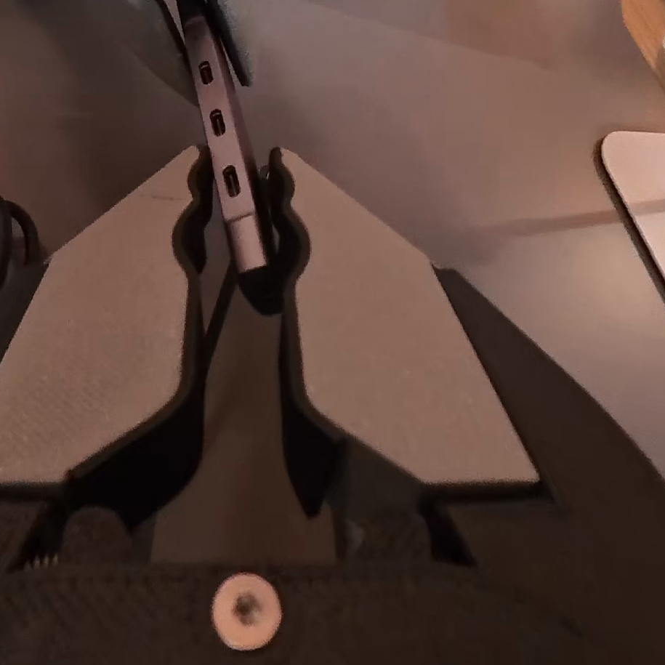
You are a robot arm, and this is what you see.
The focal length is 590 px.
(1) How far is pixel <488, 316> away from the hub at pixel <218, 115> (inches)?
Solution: Around 3.2 inches, point to point.
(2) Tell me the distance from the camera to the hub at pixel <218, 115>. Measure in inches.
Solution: The hub at pixel <218, 115> sits about 5.2 inches away.
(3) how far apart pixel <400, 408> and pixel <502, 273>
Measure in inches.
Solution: ~9.3 inches
